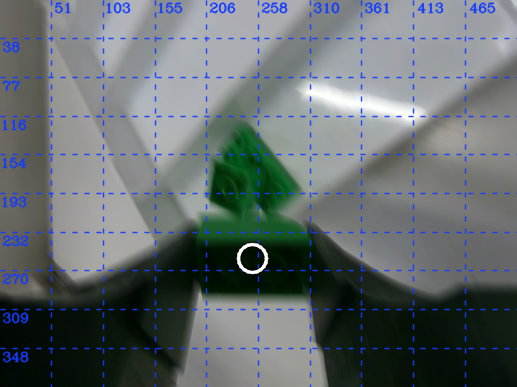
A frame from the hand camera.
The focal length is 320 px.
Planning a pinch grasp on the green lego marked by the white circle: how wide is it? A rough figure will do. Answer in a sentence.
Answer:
Measured across, the green lego marked by the white circle comes to 0.05 m.
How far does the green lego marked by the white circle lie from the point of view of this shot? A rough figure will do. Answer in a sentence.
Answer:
The green lego marked by the white circle is at a depth of 0.13 m.
